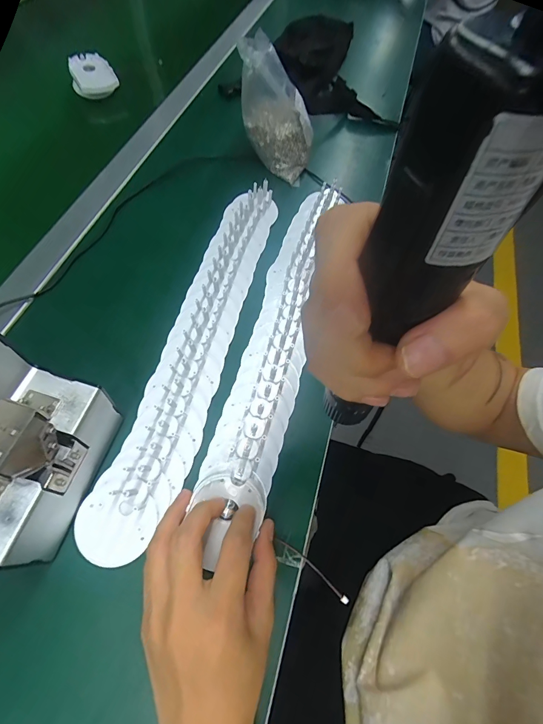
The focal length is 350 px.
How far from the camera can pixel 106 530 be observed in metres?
0.282

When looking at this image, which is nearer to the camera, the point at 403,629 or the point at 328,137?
the point at 403,629

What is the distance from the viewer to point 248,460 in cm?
31.2

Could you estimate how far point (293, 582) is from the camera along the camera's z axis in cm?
28.7

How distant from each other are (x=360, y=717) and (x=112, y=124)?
0.850 meters

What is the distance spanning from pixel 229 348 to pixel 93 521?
19.6 centimetres

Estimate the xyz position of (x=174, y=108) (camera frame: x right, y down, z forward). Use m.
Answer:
(-0.155, -0.406, 0.557)

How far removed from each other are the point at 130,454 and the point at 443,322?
0.910 ft

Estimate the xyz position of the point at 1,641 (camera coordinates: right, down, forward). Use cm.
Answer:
(-19.5, 20.1, 25.1)

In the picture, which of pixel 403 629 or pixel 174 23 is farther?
pixel 174 23

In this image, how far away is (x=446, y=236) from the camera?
0.332ft

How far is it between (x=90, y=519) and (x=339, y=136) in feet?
2.185

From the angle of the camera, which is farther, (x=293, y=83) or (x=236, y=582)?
(x=293, y=83)

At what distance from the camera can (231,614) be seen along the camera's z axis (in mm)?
206

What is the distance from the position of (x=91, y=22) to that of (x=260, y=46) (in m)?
0.979

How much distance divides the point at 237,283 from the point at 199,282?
0.046 meters

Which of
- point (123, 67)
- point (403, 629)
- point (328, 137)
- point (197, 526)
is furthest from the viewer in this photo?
point (123, 67)

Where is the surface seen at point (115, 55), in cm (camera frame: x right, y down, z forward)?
(-48.0, -94.3, 107.0)

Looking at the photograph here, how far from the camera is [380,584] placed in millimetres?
389

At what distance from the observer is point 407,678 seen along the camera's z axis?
1.029 ft

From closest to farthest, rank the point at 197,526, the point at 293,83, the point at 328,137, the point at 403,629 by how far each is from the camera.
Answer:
the point at 197,526, the point at 403,629, the point at 293,83, the point at 328,137

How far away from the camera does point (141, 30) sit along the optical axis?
1.015 m

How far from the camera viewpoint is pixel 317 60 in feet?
1.943
